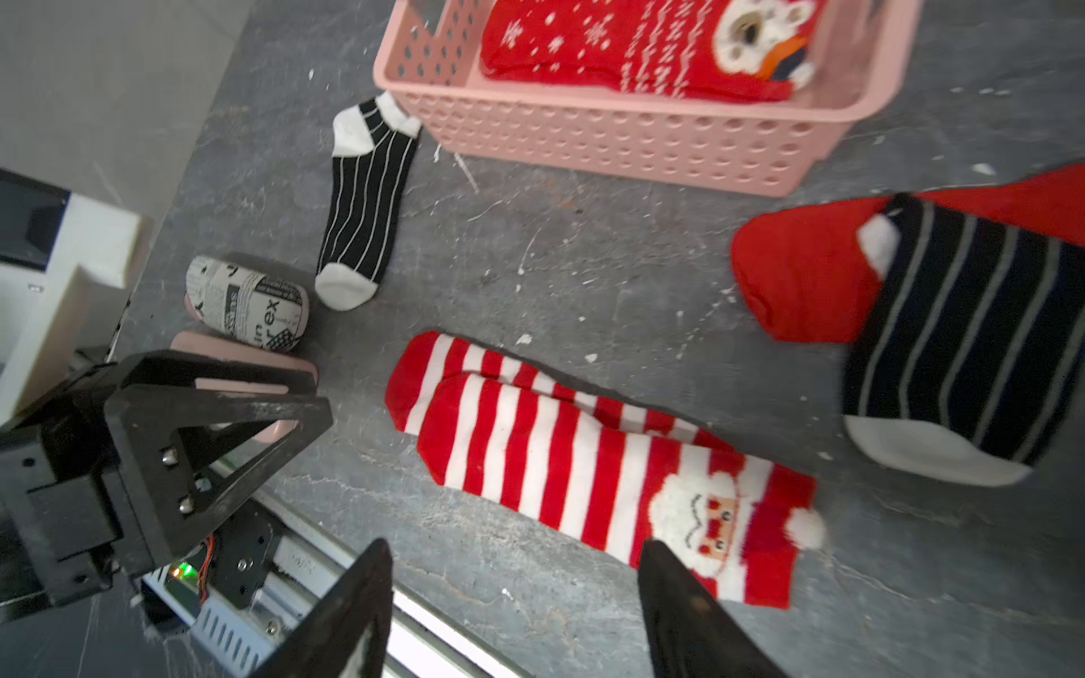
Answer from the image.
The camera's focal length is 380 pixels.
**With +z pointing forward from the camera, does the red-and-white striped sock at <438, 356> have the lesser z coordinate compared with the black striped sock at <966, 354>?
A) no B) yes**
A) no

**In pixel coordinates with the origin at the top-left and y increasing downward, which has the larger y value: the red sock at <619, 488> or the red-and-white striped sock at <438, 356>?
A) the red sock B) the red-and-white striped sock**
A) the red sock

**Switching sharp focus from the black striped sock at <966, 354> to the red-and-white striped sock at <438, 356>, should the focus distance move farther or nearer?
A) farther B) nearer**
A) farther

**Which would a vertical shutter slit moving right-to-left across the frame expose first, the red sock at <619, 488> or the red-and-white striped sock at <438, 356>?
A) the red sock B) the red-and-white striped sock**
A) the red sock

**To put the red sock at <619, 488> on the opposite side of the red-and-white striped sock at <438, 356> in the camera's view, should it be moved right or left?
A) left B) right**
A) left

**Turn the image upside down: which of the black striped sock at <966, 354> or the red sock at <619, 488> would now appear higher?
A) the red sock B) the black striped sock**
A) the red sock

